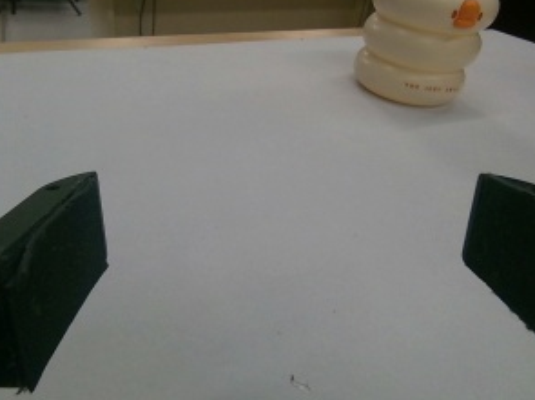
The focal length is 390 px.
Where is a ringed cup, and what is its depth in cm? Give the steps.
Position in the image: (427, 38)
Edge pixels: (366, 25), (477, 52)
Apparent size = sqrt((477 - 366)^2 + (52 - 25)^2) = 114 px
True size: about 9.6 cm
Distance from the camera = focal length * true size / apparent size = 390 * 9.6 / 114 = 32.8 cm
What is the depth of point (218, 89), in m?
0.35
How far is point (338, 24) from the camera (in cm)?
188.6
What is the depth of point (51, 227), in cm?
7.3
